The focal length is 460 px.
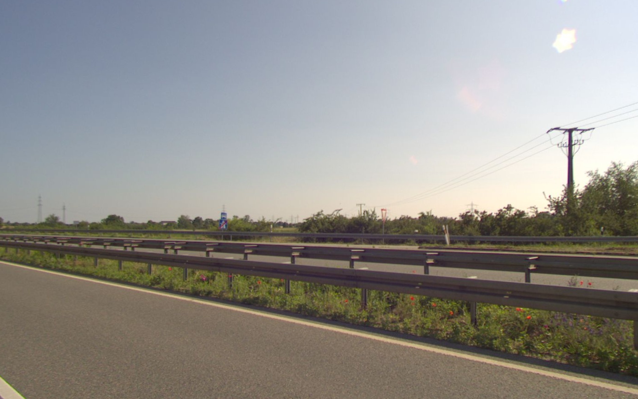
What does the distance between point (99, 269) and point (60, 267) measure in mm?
2459

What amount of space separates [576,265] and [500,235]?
78.6 ft

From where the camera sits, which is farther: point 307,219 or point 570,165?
point 570,165

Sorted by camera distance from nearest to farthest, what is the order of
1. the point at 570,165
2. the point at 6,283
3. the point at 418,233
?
the point at 6,283 → the point at 418,233 → the point at 570,165

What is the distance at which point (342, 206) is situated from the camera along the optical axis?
40.0 m

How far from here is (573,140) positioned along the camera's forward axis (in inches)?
1905

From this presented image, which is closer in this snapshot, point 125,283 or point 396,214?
point 125,283

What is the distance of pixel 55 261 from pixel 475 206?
28426 mm

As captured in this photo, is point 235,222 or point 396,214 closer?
point 396,214

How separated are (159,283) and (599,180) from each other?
45.2 m

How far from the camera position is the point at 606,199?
4182cm

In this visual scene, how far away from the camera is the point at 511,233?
3325 centimetres

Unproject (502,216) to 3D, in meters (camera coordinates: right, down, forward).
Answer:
(14.20, 1.31, 34.48)

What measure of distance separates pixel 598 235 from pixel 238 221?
105 ft

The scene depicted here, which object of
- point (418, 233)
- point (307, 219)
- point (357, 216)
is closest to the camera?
point (418, 233)

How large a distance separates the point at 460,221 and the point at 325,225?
11.0 m

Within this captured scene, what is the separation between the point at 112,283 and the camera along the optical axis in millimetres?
11046

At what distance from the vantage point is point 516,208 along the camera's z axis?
3538cm

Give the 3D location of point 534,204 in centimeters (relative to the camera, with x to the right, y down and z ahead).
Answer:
(1644, 39, 3386)

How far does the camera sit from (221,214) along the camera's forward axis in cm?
4564

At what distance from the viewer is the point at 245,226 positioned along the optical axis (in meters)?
42.8

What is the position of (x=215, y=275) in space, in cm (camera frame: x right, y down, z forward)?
(-250, 182, 1134)

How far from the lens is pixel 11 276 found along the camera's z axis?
13.4 meters
